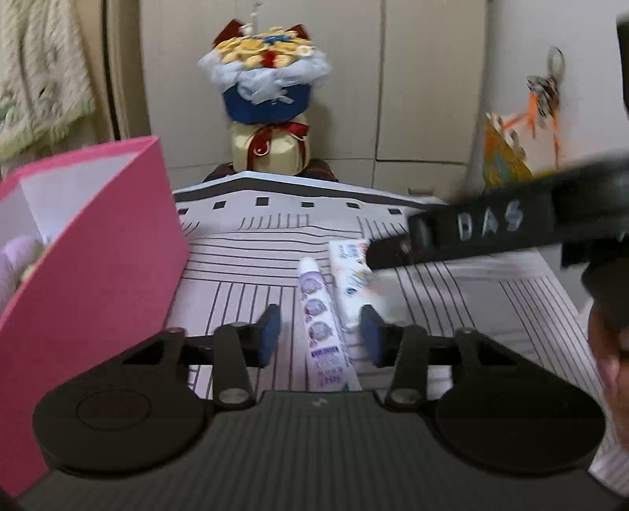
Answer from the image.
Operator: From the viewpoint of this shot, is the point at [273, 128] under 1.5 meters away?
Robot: Yes
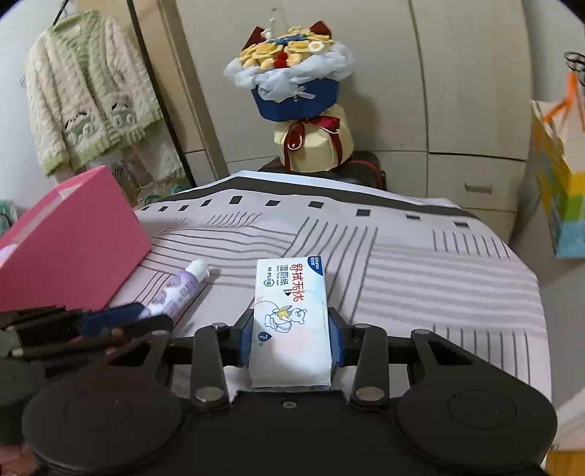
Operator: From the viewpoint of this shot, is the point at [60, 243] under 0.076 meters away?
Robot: No
